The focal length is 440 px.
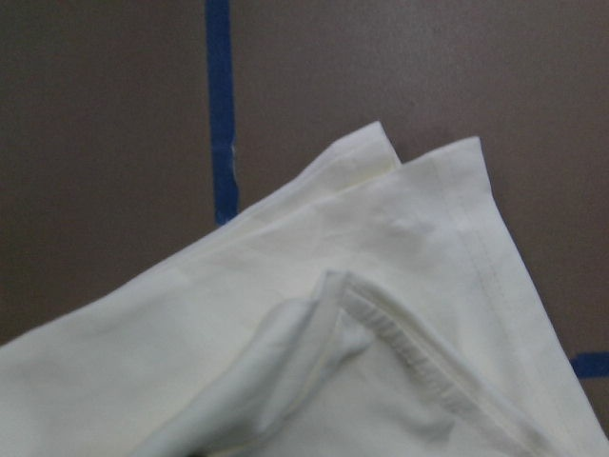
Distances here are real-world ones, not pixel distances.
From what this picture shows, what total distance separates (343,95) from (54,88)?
0.117 m

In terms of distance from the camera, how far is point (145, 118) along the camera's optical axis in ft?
0.584

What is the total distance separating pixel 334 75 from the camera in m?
0.181

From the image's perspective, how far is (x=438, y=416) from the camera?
0.546 ft

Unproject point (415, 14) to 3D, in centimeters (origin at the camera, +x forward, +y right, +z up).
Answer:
(18.3, 4.6, 8.8)

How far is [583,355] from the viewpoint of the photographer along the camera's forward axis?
17.4 centimetres

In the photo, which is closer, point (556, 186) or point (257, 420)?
point (257, 420)

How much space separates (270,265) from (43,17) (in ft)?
0.453

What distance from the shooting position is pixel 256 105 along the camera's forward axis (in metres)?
0.179

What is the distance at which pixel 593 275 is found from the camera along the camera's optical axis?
176 mm

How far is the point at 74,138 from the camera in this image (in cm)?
17.7

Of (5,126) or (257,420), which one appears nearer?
(257,420)

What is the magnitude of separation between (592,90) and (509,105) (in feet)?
0.117

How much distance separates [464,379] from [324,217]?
80 mm

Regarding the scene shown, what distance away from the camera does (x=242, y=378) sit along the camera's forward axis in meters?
0.152

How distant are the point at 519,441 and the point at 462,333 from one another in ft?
0.144

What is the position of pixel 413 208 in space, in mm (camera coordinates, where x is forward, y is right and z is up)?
(172, 42, 7)

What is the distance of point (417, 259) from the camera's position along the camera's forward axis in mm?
173

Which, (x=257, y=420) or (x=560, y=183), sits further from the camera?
(x=560, y=183)

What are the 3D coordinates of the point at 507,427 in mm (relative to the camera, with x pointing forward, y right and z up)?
(165, 76, -75)
